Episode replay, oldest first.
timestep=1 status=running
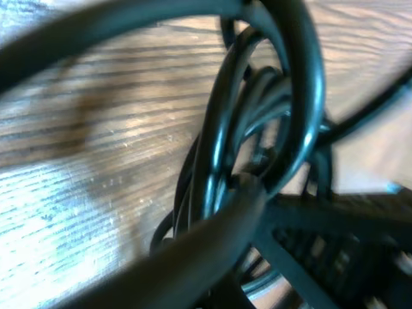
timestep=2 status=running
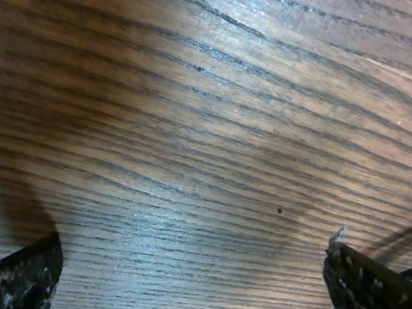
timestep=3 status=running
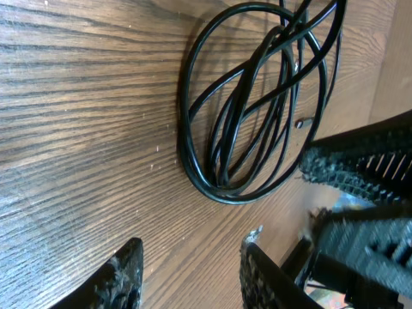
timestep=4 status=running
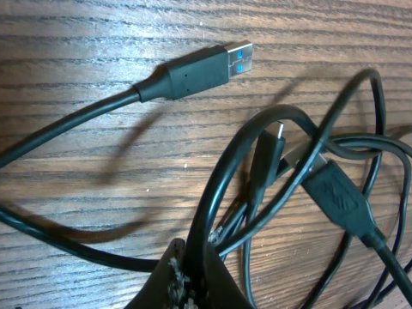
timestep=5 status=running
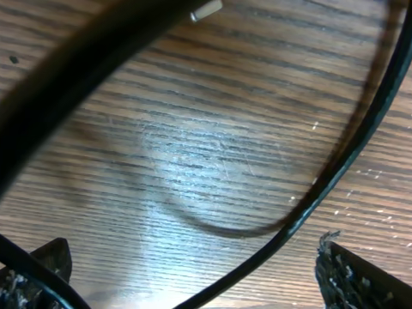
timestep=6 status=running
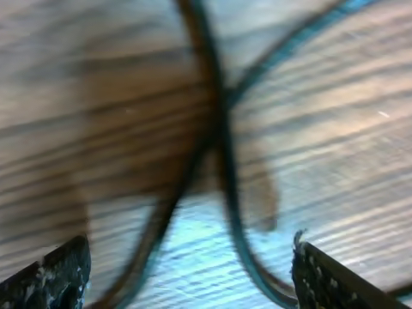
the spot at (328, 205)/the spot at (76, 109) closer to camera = the spot at (76, 109)
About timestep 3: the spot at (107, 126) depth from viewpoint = 12.9 centimetres
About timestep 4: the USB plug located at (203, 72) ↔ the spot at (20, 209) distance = 8.3 centimetres
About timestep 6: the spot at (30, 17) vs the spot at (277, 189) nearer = the spot at (30, 17)
